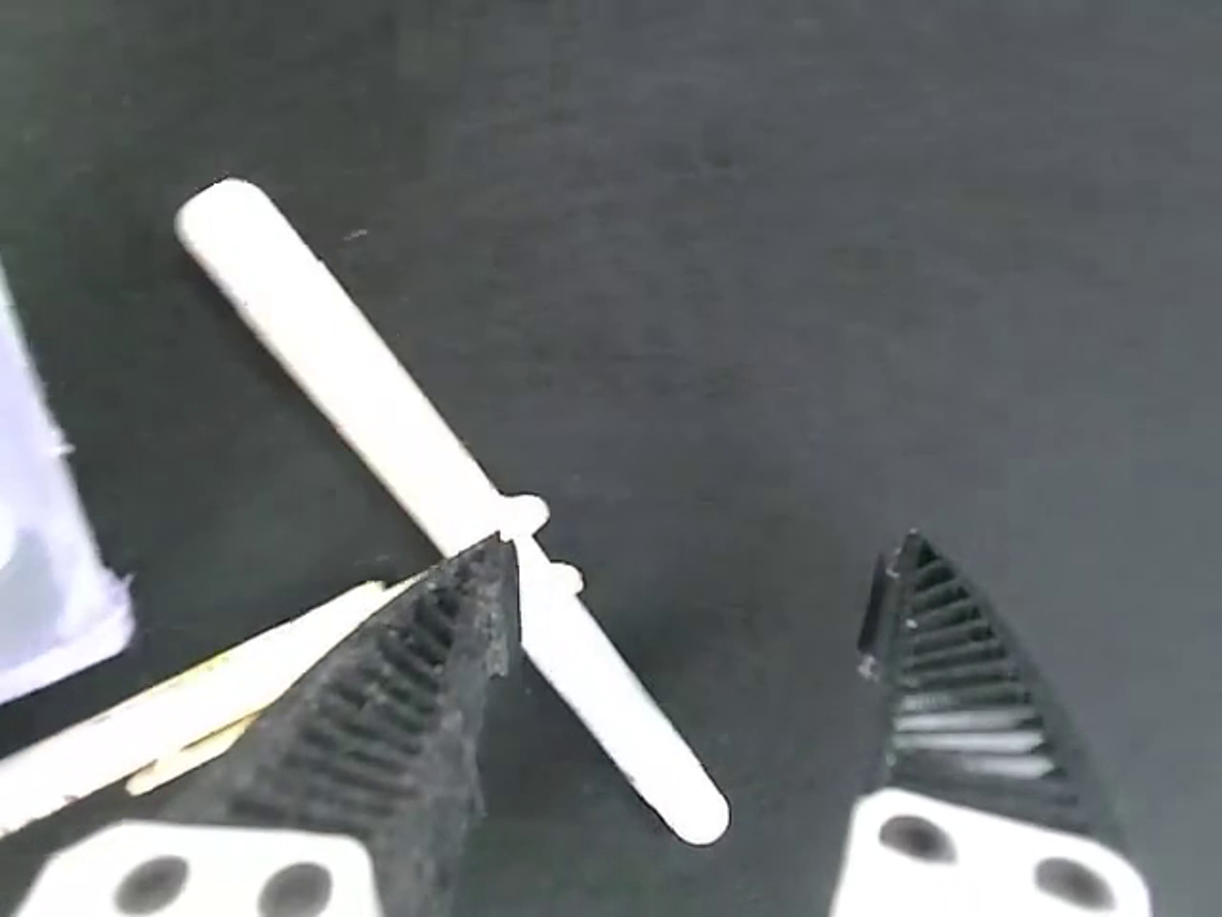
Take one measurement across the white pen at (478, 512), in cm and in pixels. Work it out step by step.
Physical size ≈ 15.9 cm
Endpoints: (208, 189), (728, 812)
Apparent size = √((728 - 208)² + (812 - 189)²) = 811 px
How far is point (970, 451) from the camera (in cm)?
19.2
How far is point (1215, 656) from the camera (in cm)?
23.0
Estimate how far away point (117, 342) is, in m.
0.138
